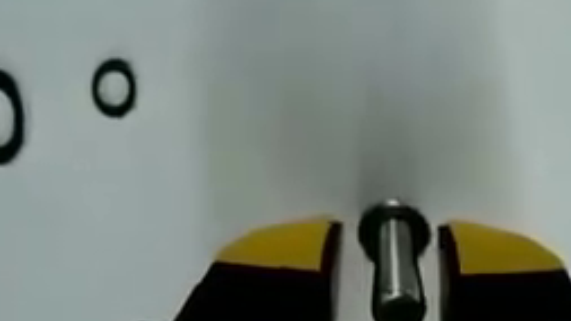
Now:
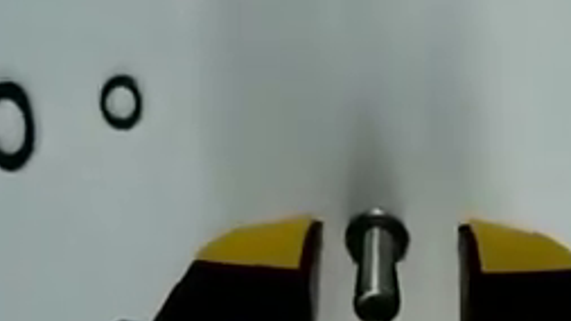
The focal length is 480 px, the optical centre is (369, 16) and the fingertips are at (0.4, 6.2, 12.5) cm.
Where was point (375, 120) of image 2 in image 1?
[386, 106]
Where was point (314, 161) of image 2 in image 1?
[321, 151]
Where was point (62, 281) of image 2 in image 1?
[55, 281]
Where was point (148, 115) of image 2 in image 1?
[141, 102]
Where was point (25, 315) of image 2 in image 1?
[20, 317]
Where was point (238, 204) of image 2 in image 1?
[236, 198]
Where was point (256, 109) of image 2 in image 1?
[257, 94]
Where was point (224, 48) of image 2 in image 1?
[223, 27]
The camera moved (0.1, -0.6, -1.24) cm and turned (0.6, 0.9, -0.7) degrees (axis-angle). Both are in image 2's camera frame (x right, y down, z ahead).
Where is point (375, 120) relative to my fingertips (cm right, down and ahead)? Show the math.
Same point in image 1: (386, 106)
Lens distortion: small
Without the rotation = (386, 106) rotated by (-0.6, -0.9, 0.7) degrees = (377, 111)
Parallax in y = 111 - 120 = -9 px, too small to triangulate
Depth ≈ 15.0 cm
Right of the camera = (x - centre x) · depth / focal length = (375 - 369) · 15.0 / 480 = 0.2 cm
Down from the camera = (y - centre y) · depth / focal length = (120 - 16) · 15.0 / 480 = 3.2 cm
Offset = (right, down, depth) - fingertips = (0.2, 3.2, 15.0) - (0.4, 6.2, 12.5) = (-0.2, -3.0, 2.5) cm
Between the fingers? no
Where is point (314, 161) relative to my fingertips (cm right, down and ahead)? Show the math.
Same point in image 1: (321, 151)
Lens distortion: small
Without the rotation = (321, 151) rotated by (-0.6, -0.9, 0.7) degrees = (312, 156)
Parallax in y = 156 - 161 = -5 px, too small to triangulate
Depth ≈ 14.8 cm
Right of the camera ≈ -1.7 cm
Down from the camera ≈ 4.7 cm
Offset = (right, down, depth) - fingertips = (-1.7, 4.7, 14.8) - (0.4, 6.2, 12.5) = (-2.1, -1.5, 2.3) cm
Between the fingers? no
